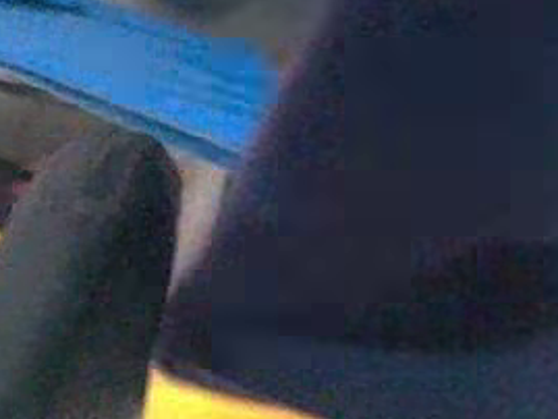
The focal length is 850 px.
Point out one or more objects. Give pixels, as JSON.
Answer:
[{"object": "navy cloth", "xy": [552, 94]}]

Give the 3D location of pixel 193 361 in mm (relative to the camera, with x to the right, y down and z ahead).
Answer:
(-9, 17, 97)

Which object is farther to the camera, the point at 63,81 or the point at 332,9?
the point at 63,81

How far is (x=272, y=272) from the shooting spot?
96 millimetres

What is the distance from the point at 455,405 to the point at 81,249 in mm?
52

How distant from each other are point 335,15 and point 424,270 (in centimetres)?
3.2

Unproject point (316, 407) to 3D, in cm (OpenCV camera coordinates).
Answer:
(0.4, 2.3, 9.9)

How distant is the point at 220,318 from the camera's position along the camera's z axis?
0.321 ft

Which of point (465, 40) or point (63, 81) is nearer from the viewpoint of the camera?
point (465, 40)

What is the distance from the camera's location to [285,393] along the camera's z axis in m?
0.10

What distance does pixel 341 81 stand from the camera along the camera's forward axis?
0.284ft

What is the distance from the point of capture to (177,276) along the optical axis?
0.10 metres

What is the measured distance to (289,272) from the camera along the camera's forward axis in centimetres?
9.6

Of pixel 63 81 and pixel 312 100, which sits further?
pixel 63 81

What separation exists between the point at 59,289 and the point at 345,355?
0.04 metres

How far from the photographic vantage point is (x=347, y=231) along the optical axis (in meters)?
0.09

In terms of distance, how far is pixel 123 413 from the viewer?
7.8 cm
